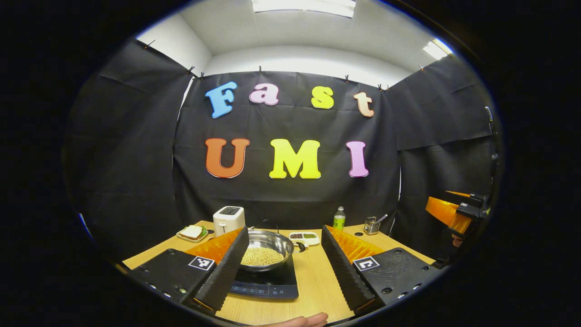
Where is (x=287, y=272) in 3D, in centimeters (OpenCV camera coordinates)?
(-0.6, 39.3, 34.8)

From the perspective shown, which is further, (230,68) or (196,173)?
(230,68)

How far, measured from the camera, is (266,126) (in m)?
0.986

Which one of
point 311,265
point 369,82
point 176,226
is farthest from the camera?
point 369,82

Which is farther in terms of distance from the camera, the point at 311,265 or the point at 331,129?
the point at 331,129

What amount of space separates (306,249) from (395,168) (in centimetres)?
94.0

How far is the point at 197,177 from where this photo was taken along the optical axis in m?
0.861

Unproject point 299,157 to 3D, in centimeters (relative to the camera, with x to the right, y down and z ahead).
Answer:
(7.2, -6.5, 97.1)

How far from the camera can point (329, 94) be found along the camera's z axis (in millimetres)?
1033

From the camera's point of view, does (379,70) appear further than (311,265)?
Yes

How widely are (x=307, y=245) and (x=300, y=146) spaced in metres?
0.698

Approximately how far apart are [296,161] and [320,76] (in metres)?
0.934

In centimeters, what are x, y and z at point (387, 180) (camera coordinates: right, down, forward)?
(74.4, 12.6, 91.2)

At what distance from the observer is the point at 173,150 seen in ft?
2.718

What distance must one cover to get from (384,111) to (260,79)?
3.719 feet

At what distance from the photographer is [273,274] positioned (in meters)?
0.336

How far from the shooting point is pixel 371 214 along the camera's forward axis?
2.850 feet

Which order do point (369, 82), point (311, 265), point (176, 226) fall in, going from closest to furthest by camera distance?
point (311, 265) → point (176, 226) → point (369, 82)

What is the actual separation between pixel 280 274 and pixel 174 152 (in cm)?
109.1

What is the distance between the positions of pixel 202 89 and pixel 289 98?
77.8 centimetres

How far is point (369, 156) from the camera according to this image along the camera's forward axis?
955 millimetres

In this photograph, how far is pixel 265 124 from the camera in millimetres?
988

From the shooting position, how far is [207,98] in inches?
36.54
